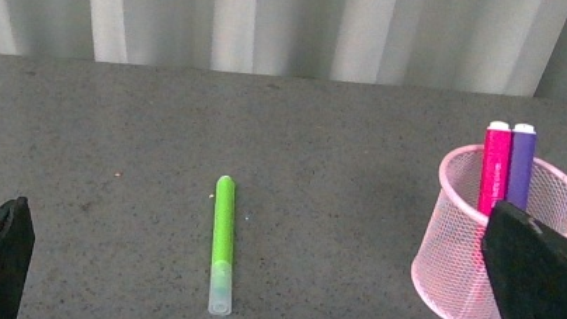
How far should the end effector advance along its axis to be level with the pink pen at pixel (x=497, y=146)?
0.208m
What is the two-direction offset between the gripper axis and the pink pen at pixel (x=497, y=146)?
right by 0.175m, down by 0.125m
